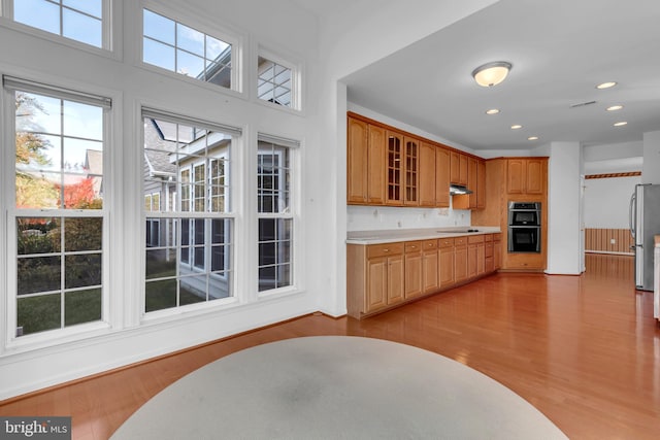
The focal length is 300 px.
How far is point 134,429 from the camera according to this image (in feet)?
3.16

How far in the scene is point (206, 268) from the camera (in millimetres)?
3121

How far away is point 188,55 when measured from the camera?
2.84 m

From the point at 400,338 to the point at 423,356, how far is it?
146cm

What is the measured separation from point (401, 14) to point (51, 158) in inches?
124

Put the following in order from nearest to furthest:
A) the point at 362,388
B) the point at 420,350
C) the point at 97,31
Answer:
1. the point at 362,388
2. the point at 420,350
3. the point at 97,31

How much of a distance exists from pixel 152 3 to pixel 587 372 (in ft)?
15.0

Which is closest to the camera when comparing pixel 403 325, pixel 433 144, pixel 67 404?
pixel 67 404

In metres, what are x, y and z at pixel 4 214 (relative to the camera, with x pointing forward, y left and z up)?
(2.02, 2.16, 0.03)

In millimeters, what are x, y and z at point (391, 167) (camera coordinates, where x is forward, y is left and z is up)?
(4402, -887, 760)

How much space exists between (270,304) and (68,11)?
3.01 metres

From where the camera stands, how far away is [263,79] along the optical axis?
3.55m

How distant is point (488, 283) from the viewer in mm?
5379

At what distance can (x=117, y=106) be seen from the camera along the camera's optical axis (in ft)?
7.85

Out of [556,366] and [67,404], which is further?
[556,366]

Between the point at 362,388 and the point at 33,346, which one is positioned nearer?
the point at 362,388

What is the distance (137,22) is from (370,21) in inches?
84.8

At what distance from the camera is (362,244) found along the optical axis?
356 cm

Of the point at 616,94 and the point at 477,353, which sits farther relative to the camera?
the point at 616,94

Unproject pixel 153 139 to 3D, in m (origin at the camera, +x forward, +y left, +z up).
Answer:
(2.74, 1.59, 0.72)

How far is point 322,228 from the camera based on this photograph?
149 inches

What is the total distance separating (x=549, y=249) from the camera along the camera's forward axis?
6.30m

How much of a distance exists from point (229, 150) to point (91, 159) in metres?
1.20
